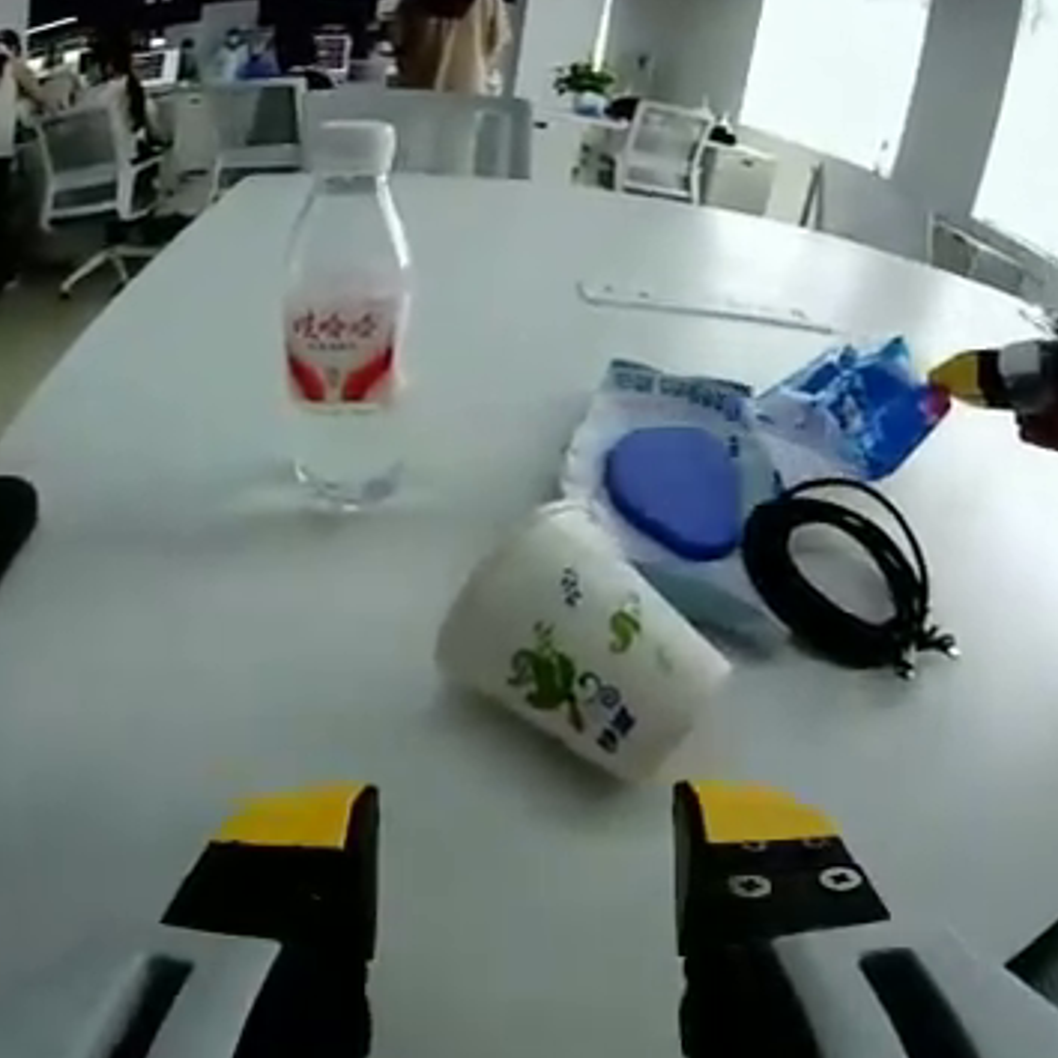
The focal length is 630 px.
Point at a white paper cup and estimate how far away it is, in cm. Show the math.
Location: (557, 629)
Endpoints: (485, 560), (673, 748)
Span in pixels = sqrt((673 - 485)^2 + (748 - 560)^2) = 266 px
True span: about 8.1 cm
Depth = focal length * true span / span in pixels = 630 * 8.1 / 266 = 19.2 cm
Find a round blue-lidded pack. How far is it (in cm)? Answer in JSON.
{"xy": [670, 479], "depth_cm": 32.2}
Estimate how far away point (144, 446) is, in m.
0.309
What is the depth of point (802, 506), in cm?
30.9
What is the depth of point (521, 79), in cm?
438.9
